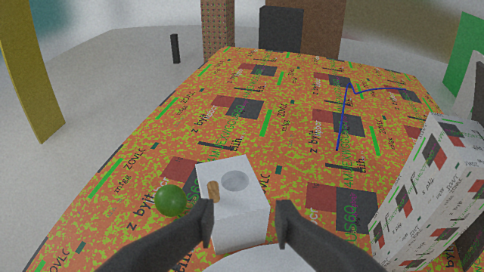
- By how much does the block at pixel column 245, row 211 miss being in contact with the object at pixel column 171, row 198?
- About 1.9 cm
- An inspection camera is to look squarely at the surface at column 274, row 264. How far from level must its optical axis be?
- About 63°
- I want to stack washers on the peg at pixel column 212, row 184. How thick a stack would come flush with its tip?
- About 2.1 cm
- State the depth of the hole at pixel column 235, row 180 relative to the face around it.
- About 1.1 cm
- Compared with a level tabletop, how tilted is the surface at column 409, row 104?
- About 0°
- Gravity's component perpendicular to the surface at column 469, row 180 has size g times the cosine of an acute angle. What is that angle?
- About 90°
